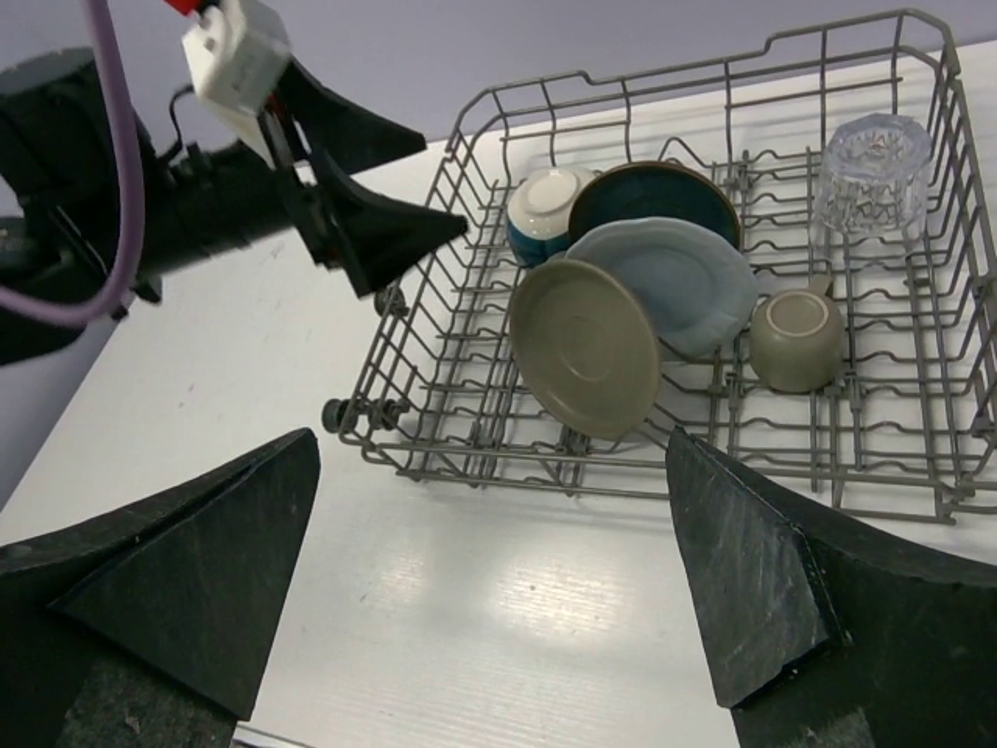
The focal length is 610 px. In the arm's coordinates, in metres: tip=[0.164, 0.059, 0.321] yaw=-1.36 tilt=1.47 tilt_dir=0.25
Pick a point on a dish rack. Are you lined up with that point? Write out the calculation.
Dish rack: pixel (452, 390)
Going straight down, the gripper lands at: (681, 655)
Gap right in the image ~ -0.179 m
Gap up in the image ~ 0.241 m
Image right, in the arm's axes = (cos(yaw), sin(yaw)) = (cos(-1.36), sin(-1.36)) = (0.209, -0.978)
Image up, in the arm's axes = (-sin(yaw), cos(yaw)) = (0.978, 0.209)
Move = gap right * image right + gap up * image up = -0.179 * (0.209, -0.978) + 0.241 * (0.978, 0.209) = (0.198, 0.225) m
Target = tip + move = (0.164, 0.059) + (0.198, 0.225) = (0.362, 0.284) m
Length of the move = sqrt(0.198**2 + 0.225**2) = 0.300 m
Lined up (within 0.02 m)? 0.300 >= 0.02, so no
